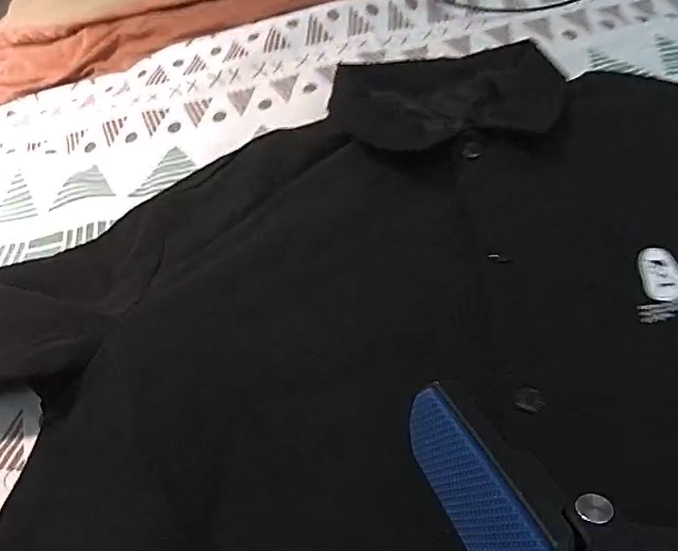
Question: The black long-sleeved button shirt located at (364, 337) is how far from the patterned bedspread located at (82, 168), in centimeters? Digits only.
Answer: 32.3

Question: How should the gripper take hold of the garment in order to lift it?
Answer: Pinch a fold of fabric gently

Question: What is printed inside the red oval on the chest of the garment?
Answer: The oval on the chest is white rather than red, and it contains a small dark design.

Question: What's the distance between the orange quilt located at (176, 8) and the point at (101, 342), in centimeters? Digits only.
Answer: 56.4

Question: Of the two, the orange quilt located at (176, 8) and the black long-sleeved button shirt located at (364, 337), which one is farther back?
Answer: orange quilt

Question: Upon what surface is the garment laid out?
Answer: A patterned fabric covering

